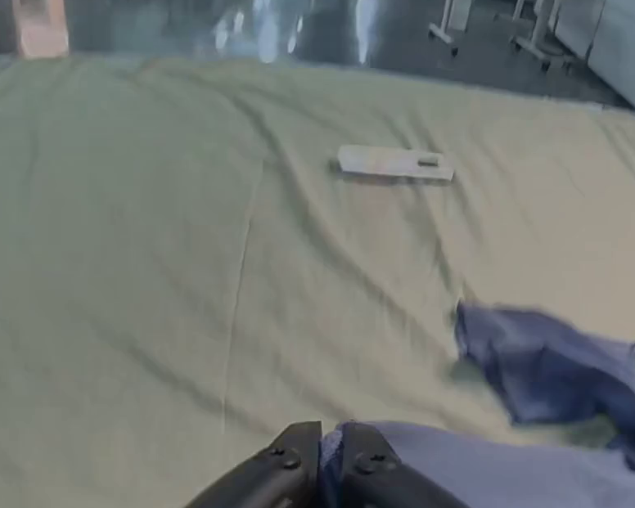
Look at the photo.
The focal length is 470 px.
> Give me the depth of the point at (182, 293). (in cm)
41.3 cm
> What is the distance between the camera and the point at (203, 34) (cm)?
280.9 cm
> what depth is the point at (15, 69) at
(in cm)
80.8 cm
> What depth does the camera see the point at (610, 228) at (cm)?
56.0 cm
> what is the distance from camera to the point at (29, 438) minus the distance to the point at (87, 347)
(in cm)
-6.9 cm
